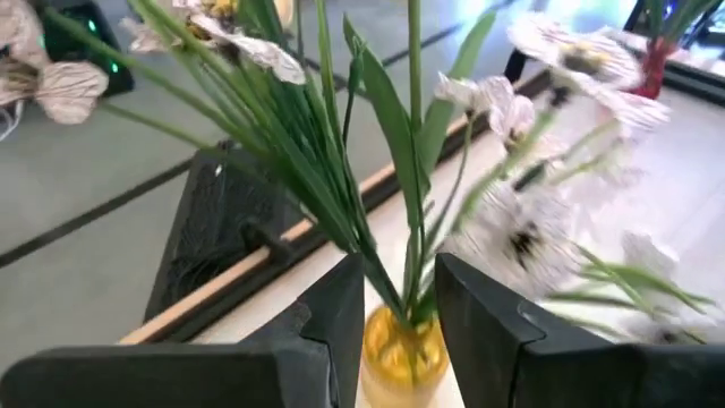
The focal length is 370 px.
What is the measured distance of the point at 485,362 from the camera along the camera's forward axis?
0.072 meters

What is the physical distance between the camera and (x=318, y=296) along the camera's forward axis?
0.077 meters

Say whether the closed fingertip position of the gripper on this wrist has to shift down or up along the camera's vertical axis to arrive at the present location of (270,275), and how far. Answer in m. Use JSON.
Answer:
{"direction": "down", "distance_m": 0.053}

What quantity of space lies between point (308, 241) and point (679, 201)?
0.479 metres

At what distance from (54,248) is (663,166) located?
6.332ft

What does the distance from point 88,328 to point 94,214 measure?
55.0 cm

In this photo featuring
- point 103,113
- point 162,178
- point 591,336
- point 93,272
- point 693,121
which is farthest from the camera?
point 103,113

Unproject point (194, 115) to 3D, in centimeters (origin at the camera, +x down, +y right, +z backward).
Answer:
(-51.7, -96.4, -204.4)

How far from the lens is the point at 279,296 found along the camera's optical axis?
38.5 cm

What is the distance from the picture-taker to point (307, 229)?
0.432 meters

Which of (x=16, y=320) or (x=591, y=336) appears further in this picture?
(x=16, y=320)

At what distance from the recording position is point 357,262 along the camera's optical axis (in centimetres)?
10.0

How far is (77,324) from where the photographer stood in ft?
4.089

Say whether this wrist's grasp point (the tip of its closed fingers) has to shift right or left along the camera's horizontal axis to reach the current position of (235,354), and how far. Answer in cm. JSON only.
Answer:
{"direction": "left", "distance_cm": 2.3}

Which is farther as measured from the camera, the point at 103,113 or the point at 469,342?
the point at 103,113

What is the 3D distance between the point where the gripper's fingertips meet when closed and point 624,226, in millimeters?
456

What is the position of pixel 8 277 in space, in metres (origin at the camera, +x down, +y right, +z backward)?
(0.263, -1.346, -1.366)

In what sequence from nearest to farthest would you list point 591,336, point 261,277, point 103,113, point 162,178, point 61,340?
point 591,336
point 261,277
point 61,340
point 162,178
point 103,113

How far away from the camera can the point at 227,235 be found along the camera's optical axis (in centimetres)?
76.3

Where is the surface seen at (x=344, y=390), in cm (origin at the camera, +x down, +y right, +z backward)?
(3.7, -0.4, -7.3)

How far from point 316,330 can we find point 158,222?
67.51 inches

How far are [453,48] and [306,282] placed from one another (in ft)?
8.787

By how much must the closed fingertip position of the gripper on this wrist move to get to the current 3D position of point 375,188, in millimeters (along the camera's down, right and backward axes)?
(-43, 2, -363)

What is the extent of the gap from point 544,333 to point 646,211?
517 mm

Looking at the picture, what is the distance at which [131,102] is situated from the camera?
2.122 meters

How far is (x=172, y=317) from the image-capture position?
0.354m

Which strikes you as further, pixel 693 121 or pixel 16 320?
pixel 16 320
